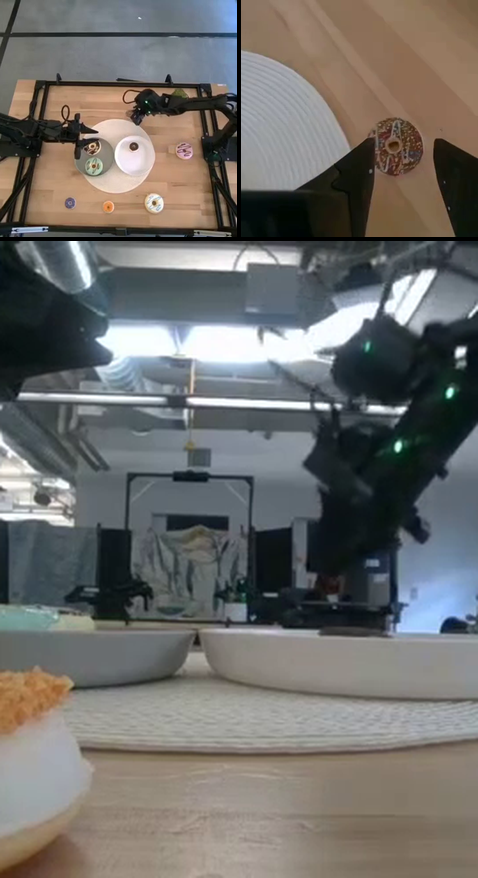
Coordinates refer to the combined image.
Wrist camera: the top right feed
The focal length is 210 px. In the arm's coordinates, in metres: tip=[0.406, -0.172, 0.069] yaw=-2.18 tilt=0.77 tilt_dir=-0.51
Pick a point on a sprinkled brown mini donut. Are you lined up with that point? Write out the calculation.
Sprinkled brown mini donut: pixel (396, 154)
Where the gripper would land, going straight down: (404, 173)
Error right in the image ≈ -0.006 m
Error up in the image ≈ 0.013 m
Image right, in the arm's axes = (cos(yaw), sin(yaw)) = (cos(-2.18), sin(-2.18)) = (-0.572, -0.820)
Image up, in the arm's axes = (-sin(yaw), cos(yaw)) = (0.820, -0.572)
Move = error right × image right + error up × image up = -0.006 × (-0.572, -0.820) + 0.013 × (0.820, -0.572) = (0.014, -0.003) m
Goal = tip + move = (0.406, -0.172) + (0.014, -0.003) = (0.420, -0.175) m
Length of the move = √(0.014² + (-0.003)²) = 0.014 m
Lined up (within 0.02 m)? 0.014 < 0.02, so yes
